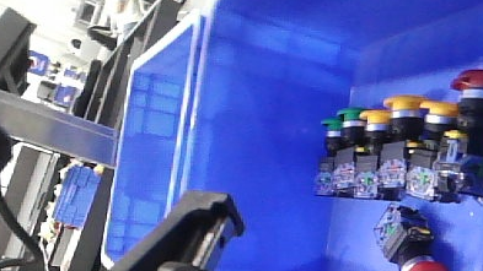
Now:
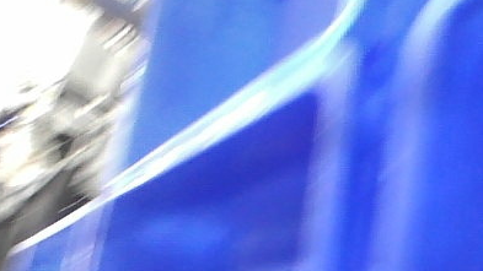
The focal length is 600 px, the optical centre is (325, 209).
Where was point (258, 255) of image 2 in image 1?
[391, 58]
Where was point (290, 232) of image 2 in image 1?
[435, 23]
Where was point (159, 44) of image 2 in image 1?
out of view
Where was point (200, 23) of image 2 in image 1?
out of view
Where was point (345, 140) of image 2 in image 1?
out of view
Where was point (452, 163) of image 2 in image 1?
out of view
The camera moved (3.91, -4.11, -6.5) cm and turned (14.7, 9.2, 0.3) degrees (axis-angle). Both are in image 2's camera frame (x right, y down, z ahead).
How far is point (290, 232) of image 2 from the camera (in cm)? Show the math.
Same point in image 1: (435, 23)
Lens distortion: small
Corrected for the turn = (435, 23) rotated by (-14.7, -9.2, -0.3) degrees = (334, 184)
Shift in y = 184 - 232 = -48 px
Pixels from centre = 184 - 209 = -25 px
Depth = (focal length * move down - pixels from centre * move ahead) / shift = (600 * (-4.11) - (-25) * (-6.5)) / (-48) = (-2466 - 162.5) / (-48) = -2628.5 / (-48) = 54.8 cm
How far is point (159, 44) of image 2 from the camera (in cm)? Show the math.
Same point in image 1: out of view, so can't triangulate
Depth: about 65.4 cm
